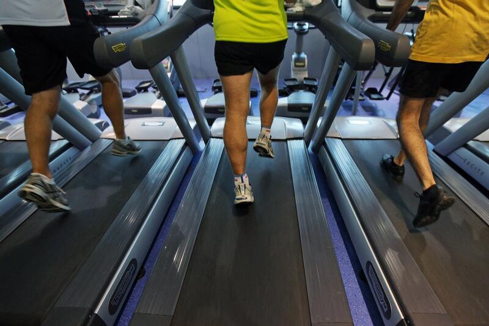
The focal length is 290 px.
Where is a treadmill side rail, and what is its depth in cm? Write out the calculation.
Location: (178, 244)
Edges: (147, 325), (219, 140)
Size in pixels = sqrt((219 - 147)^2 + (325 - 140)^2) = 199 px
Actual size ≈ 99.3 cm
Distance from the camera = focal length * actual size / size in pixels = 290 * 99.3 / 199 = 144.7 cm
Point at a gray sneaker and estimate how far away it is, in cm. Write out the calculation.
Location: (44, 194)
Edges: (24, 183), (70, 209)
Size in pixels = sqrt((70 - 24)^2 + (209 - 183)^2) = 53 px
Actual size ≈ 27.1 cm
Distance from the camera = focal length * actual size / size in pixels = 290 * 27.1 / 53 = 148.3 cm
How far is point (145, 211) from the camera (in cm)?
168.5
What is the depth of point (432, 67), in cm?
135.7
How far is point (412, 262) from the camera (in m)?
1.337
